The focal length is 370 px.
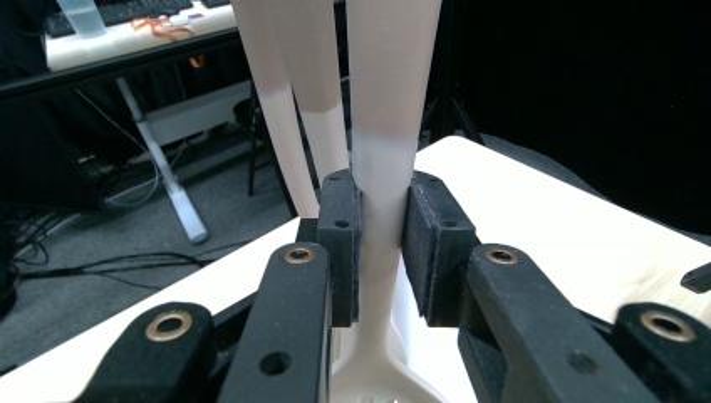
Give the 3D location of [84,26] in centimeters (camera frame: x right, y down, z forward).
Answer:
(-79.2, -51.4, 105.6)

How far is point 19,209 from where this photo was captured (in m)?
1.58

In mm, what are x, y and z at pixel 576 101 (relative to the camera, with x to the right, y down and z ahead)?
(713, -323, 1168)

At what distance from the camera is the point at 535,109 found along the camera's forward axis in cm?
129.9

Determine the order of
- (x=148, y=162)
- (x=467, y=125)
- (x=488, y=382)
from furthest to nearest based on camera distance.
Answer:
(x=148, y=162) > (x=467, y=125) > (x=488, y=382)

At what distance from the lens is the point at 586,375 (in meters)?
0.05

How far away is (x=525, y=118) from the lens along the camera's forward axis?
1.35 metres

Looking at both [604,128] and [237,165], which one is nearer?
[604,128]

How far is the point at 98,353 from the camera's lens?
15.42 inches

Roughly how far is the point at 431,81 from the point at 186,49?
0.95 m

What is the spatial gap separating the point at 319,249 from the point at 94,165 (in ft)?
7.46

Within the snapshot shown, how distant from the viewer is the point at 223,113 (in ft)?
5.35

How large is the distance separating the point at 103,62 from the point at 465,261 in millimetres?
1015

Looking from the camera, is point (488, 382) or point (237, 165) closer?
point (488, 382)

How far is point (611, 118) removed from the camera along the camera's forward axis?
110.3cm

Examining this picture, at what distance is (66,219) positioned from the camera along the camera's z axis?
160.7 centimetres

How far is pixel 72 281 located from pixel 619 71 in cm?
195.0

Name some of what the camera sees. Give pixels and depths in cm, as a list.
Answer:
- pale spoon handle (386, 126): 8.6 cm
